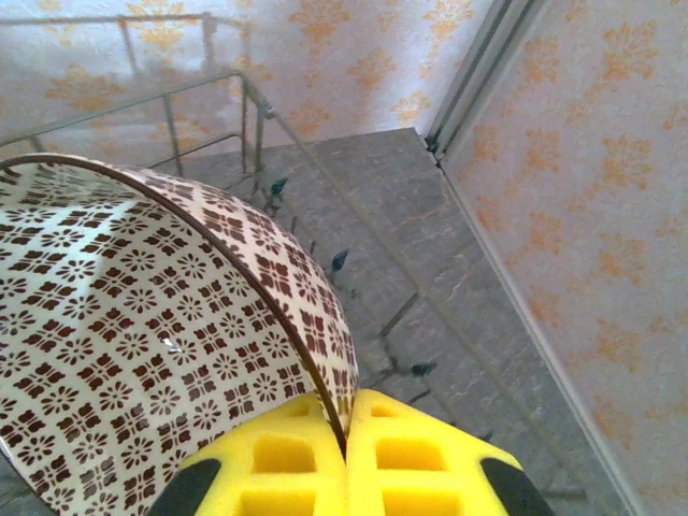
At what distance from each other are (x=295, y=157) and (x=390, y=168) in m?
0.121

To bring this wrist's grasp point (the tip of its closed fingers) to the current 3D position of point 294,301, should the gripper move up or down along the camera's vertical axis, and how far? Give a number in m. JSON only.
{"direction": "up", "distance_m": 0.027}

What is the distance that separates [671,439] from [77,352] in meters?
0.505

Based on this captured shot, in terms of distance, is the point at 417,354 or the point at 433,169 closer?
the point at 417,354

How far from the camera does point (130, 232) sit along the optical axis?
0.125 m

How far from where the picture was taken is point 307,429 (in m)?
0.073

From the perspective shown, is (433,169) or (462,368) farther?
(433,169)

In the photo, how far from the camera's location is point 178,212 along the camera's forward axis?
71 millimetres

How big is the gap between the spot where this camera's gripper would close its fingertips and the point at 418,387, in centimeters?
33.2

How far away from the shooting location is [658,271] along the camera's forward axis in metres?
0.380

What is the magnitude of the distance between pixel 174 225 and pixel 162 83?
0.330 m

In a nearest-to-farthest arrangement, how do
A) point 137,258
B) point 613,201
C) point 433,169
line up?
point 137,258 < point 613,201 < point 433,169

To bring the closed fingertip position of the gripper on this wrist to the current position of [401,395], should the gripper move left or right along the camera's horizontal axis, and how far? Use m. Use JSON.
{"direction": "right", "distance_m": 0.050}

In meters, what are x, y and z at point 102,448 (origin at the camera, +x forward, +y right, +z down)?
(0.132, -0.078, 0.062)

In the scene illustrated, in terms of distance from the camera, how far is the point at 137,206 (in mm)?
119

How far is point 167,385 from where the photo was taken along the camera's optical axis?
0.464 feet

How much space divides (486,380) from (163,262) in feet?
1.221

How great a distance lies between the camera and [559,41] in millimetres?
417

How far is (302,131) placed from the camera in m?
0.512

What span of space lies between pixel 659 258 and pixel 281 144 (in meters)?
0.413

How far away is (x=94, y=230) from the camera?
120 millimetres

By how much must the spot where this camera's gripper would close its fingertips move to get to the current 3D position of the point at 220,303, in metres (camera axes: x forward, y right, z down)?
(0.047, -0.043, -0.019)

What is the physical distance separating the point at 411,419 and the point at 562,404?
427 mm

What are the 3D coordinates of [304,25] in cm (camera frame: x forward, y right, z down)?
(39.4, -4.1, -21.6)

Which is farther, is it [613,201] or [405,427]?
[613,201]

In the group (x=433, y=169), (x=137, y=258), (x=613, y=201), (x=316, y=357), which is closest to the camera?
(x=316, y=357)

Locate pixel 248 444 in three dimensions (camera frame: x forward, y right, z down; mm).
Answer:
(68, -16, 31)
